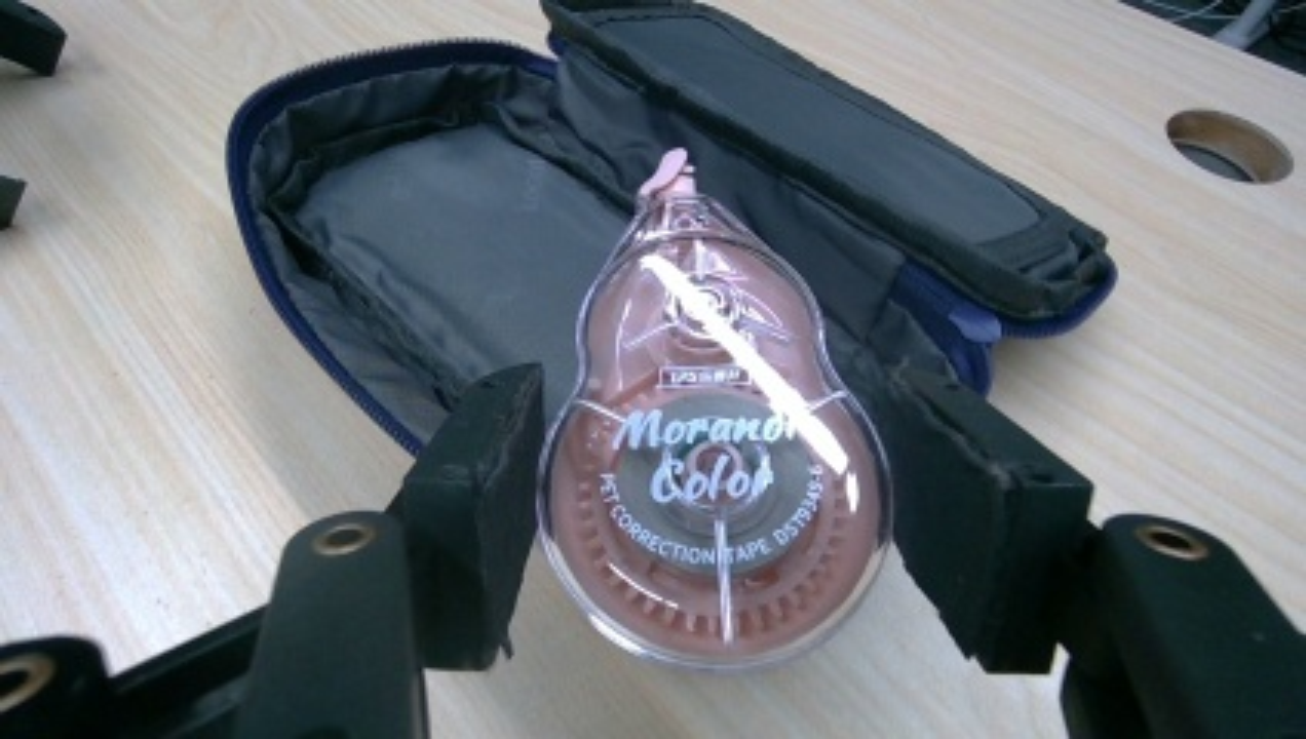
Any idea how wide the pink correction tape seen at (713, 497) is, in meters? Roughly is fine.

0.04 meters

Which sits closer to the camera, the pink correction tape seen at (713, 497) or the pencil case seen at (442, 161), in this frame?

the pink correction tape

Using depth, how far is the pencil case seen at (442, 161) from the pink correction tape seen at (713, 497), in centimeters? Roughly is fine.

21 centimeters

